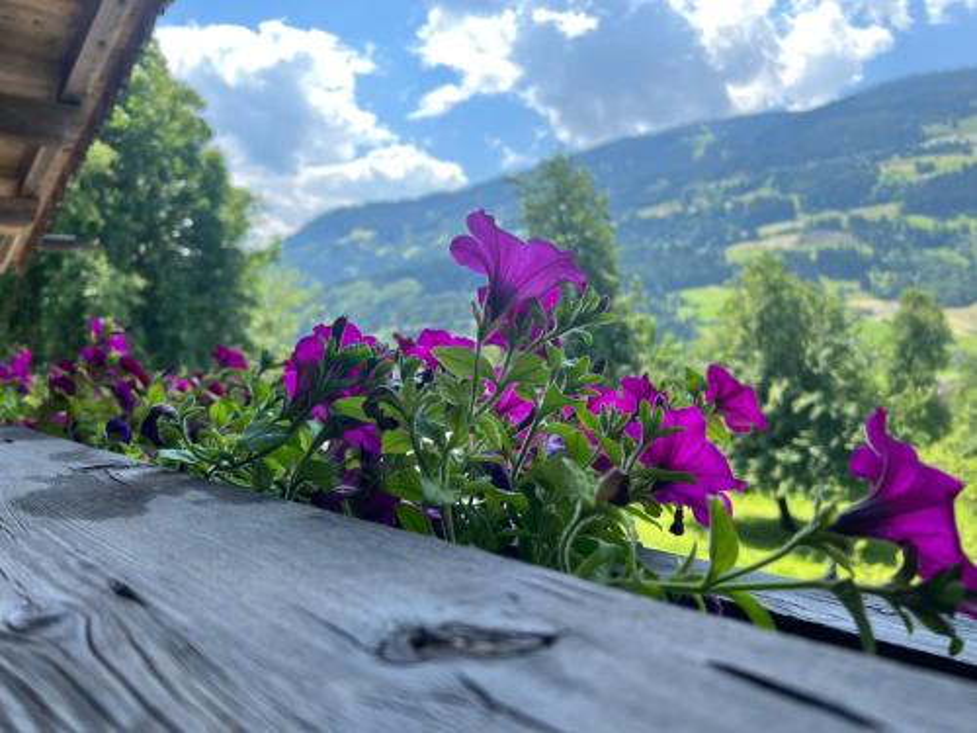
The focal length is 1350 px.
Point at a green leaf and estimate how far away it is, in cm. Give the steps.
Position in the image: (722, 540)
Edge pixels: (720, 499), (722, 573)
Size in the image = √((722 - 720)² + (573 - 499)²) = 74 px
Real size ≈ 2.6 cm
Distance = focal length · real size / size in the image = 1350 · 2.6 / 74 = 47.4 cm
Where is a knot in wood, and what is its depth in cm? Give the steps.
Position in the image: (460, 644)
Edge pixels: (380, 646), (555, 640)
Size in the image = √((555 - 380)² + (646 - 640)²) = 175 px
Real size ≈ 5.5 cm
Distance = focal length · real size / size in the image = 1350 · 5.5 / 175 = 42.4 cm
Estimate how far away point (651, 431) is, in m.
0.593
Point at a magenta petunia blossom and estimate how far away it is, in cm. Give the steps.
Position in the image: (512, 264)
Edge pixels: (454, 241), (583, 288)
Size in the image = √((583 - 454)² + (288 - 241)²) = 137 px
Real size ≈ 6.3 cm
Distance = focal length · real size / size in the image = 1350 · 6.3 / 137 = 62.1 cm
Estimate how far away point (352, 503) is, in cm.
69.2
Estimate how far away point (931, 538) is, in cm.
49.0
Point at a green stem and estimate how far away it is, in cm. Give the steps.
Position in the image: (764, 560)
Edge pixels: (710, 585), (809, 532)
Size in the image = √((809 - 710)² + (585 - 532)²) = 112 px
Real size ≈ 3.9 cm
Distance = focal length · real size / size in the image = 1350 · 3.9 / 112 = 47.0 cm
